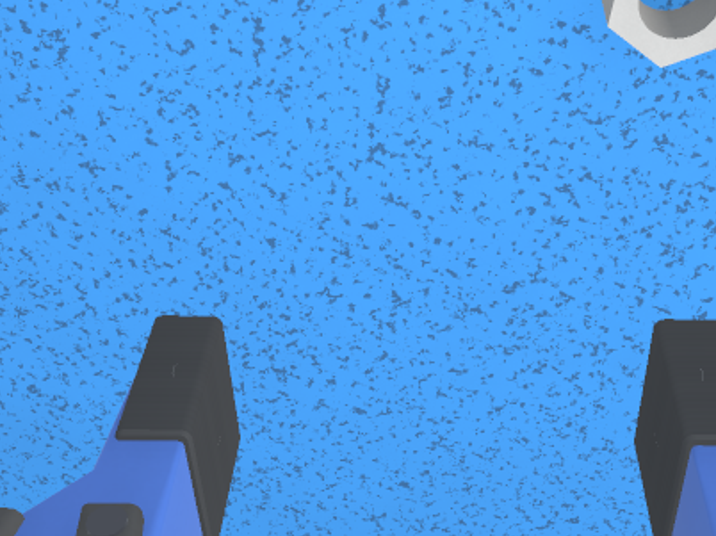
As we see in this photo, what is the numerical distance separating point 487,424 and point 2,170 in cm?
22.1

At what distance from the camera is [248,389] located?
448 millimetres

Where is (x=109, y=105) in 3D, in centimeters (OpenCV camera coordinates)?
(-8.6, -5.6, 36.9)

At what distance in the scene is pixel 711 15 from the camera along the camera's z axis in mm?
309

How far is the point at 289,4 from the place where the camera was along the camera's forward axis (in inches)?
13.35

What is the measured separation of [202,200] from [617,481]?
0.743ft

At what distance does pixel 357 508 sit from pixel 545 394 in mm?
115

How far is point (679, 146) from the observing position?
35.7 cm

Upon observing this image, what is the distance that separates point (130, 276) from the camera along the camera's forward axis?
41.5 centimetres

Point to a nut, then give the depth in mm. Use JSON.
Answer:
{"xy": [688, 20], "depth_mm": 318}

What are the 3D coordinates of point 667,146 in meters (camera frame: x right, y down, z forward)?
(0.107, -0.042, 0.358)

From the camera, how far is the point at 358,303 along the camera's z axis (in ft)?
1.357

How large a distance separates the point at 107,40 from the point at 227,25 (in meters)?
0.041

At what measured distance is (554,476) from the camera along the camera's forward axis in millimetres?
466

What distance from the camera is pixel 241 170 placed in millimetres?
380
